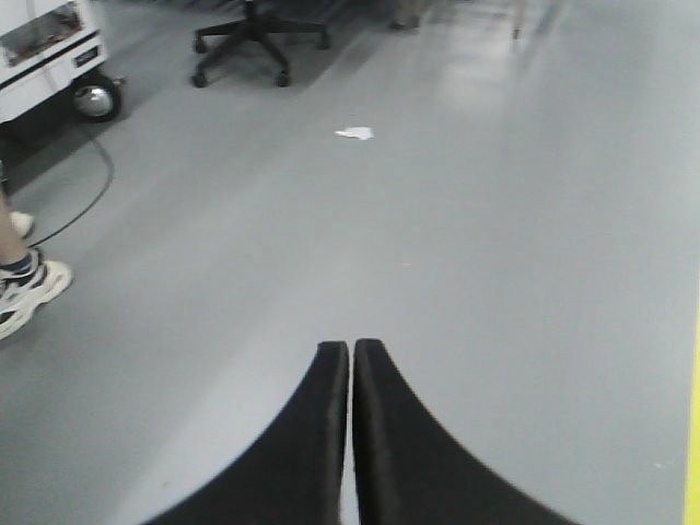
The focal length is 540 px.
Which lies at a shorter distance from the camera: the surface at (121, 83) or the surface at (195, 413)? surface at (195, 413)
Tell me the distance between the surface at (121, 83) and the surface at (597, 323). I need it in metres. Just the number. 2.01
Need the farther of the surface at (383, 148) and the surface at (597, 323) from the camera. surface at (383, 148)
I need the depth offset of the surface at (240, 103) relative to the surface at (264, 350), please. I need it in metres. Just the number. 0.88
At what distance from the camera does the surface at (315, 131) appear (metres)? Just the number. 2.01
